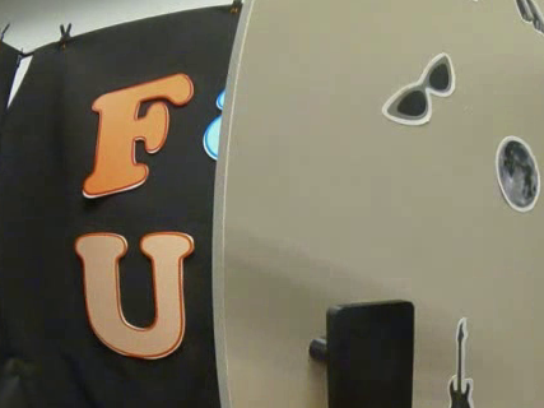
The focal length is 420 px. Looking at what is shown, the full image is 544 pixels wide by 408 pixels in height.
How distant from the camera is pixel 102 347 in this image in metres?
0.790

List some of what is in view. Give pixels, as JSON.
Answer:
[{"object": "door", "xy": [344, 230]}]

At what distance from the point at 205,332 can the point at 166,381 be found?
0.522 feet

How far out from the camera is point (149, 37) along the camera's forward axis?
0.925 metres

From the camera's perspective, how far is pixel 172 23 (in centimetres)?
92.4

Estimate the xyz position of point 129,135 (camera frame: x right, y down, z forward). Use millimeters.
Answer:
(-318, -178, 856)

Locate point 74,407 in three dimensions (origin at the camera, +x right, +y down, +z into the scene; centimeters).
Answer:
(-51.2, 50.1, 78.5)

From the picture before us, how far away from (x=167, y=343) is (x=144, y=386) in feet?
0.442

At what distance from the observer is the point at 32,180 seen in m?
0.894

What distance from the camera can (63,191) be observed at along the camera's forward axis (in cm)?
87.0

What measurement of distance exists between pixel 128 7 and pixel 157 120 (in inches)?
19.21

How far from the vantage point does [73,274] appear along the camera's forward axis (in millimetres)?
828

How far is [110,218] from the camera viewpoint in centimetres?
82.6

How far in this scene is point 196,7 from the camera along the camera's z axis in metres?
0.936

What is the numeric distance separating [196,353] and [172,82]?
65.2 centimetres
